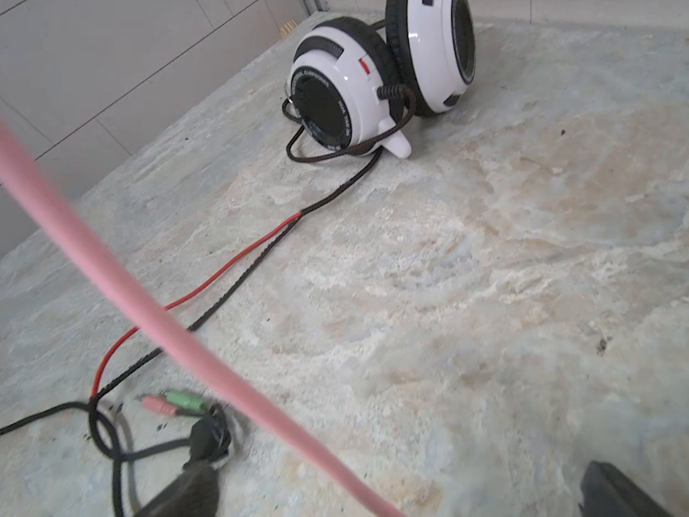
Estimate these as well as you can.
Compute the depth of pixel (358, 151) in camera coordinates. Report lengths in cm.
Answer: Maybe 33.7 centimetres.
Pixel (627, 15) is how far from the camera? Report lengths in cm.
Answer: Pixel (627, 15) sits about 33.3 centimetres away.
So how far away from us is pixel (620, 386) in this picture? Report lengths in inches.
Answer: Roughly 6.4 inches.
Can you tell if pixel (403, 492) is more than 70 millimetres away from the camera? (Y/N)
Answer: Y
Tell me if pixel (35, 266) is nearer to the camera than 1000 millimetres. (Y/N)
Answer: Y
